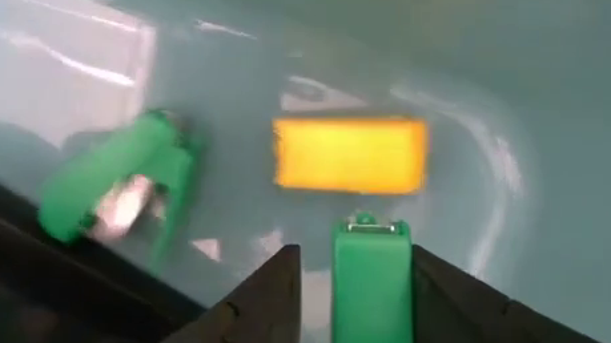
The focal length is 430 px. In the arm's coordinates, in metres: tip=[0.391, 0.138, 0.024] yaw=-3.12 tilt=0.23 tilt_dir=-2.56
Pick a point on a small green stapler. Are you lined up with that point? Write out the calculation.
Small green stapler: at (370, 299)
Going straight down, the gripper lands at: (348, 259)
Gap right in the picture ≈ -0.001 m
Gap up in the picture ≈ -0.001 m
Picture right, in the arm's axes = (cos(yaw), sin(yaw)) = (cos(-3.12), sin(-3.12)) = (-1.000, -0.022)
Picture up, in the arm's axes = (-sin(yaw), cos(yaw)) = (0.022, -1.000)
Move = gap right × picture right + gap up × picture up = -0.001 × (-1.000, -0.022) + (-0.001) × (0.022, -1.000) = (0.001, 0.001) m
New position = tip + move = (0.391, 0.138) + (0.001, 0.001) = (0.392, 0.139) m
Distance to move = √(0.001² + 0.001²) = 0.001 m
Lined up (within 0.02 m)? 0.001 < 0.02, so yes
